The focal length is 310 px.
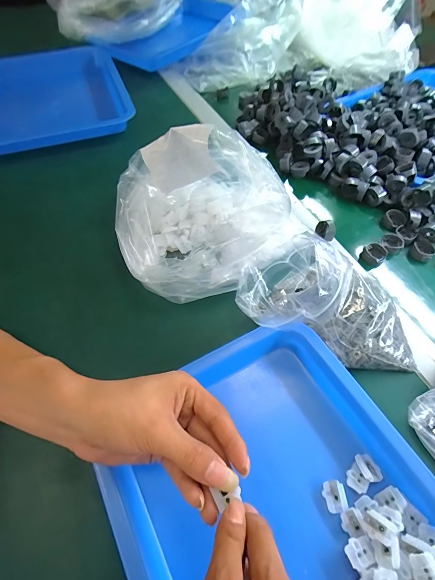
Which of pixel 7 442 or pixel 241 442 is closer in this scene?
pixel 241 442

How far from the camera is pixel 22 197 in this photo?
450 mm

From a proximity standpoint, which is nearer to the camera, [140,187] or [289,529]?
[289,529]

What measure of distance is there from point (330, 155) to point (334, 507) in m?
0.451

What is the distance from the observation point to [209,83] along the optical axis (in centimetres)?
62.6

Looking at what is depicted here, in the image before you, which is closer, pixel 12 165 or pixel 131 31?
pixel 12 165

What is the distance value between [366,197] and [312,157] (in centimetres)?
10.2

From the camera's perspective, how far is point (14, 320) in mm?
337

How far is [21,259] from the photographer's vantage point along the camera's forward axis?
15.24 inches

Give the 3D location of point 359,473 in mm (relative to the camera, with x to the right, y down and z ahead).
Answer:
(118, 152, 260)

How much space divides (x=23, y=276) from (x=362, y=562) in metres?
0.423

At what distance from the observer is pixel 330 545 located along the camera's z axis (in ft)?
0.778

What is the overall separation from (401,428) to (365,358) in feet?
0.234

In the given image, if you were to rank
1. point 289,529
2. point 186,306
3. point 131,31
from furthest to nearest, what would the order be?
point 131,31
point 186,306
point 289,529

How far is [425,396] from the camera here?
0.263 metres

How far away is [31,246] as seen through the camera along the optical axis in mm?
401

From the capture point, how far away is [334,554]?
0.234 m

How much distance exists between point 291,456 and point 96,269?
0.975 ft

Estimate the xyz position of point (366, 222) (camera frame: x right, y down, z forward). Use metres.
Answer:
(0.232, -0.105, 0.487)

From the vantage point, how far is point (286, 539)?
0.792 ft

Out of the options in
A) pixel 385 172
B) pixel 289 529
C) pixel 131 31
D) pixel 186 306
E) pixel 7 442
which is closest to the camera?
pixel 289 529

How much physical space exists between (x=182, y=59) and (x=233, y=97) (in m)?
0.124

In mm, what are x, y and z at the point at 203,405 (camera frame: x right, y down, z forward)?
(-11, 84, 228)
